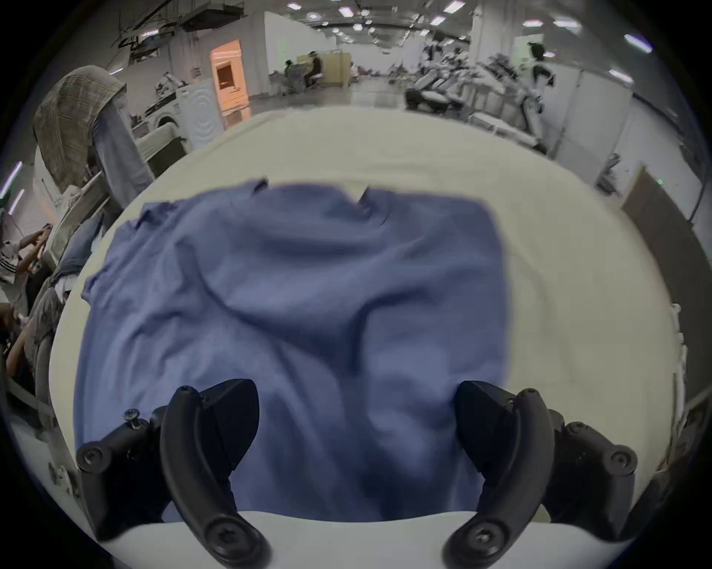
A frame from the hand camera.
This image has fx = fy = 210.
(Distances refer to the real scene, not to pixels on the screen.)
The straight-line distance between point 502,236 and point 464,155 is 24.7 cm.
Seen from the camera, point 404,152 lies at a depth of 29.8 cm.
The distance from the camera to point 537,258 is 17.0 cm.
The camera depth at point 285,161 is 27.5 cm.
